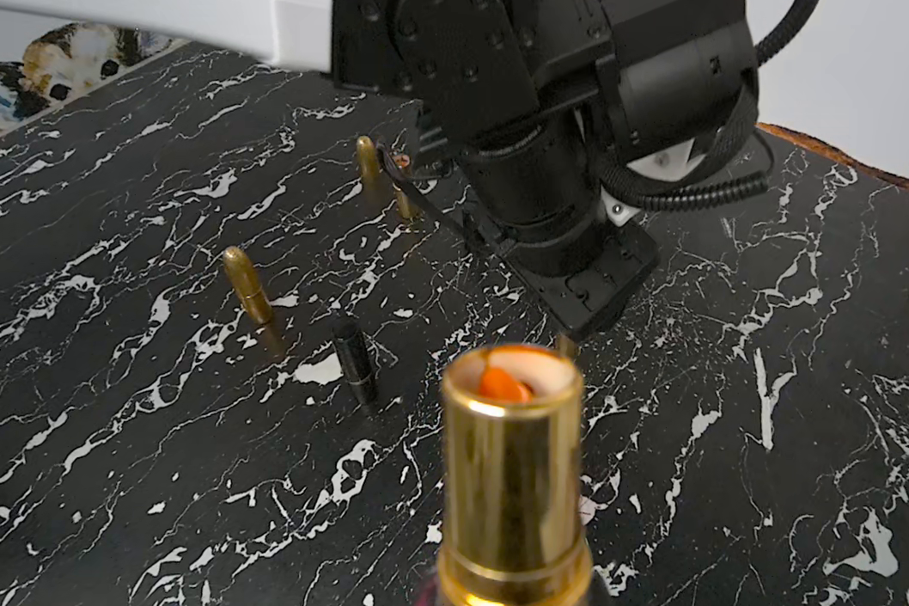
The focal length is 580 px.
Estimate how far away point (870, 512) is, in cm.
37.9
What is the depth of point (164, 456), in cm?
39.4
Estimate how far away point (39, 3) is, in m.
0.156
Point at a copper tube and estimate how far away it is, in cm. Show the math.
Location: (515, 560)
Edge pixels: (438, 563), (590, 563)
Size in the image = 590 − 438 = 152 px
True size ≈ 1.7 cm
Distance = focal length × true size / size in the image = 580 × 1.7 / 152 = 6.5 cm
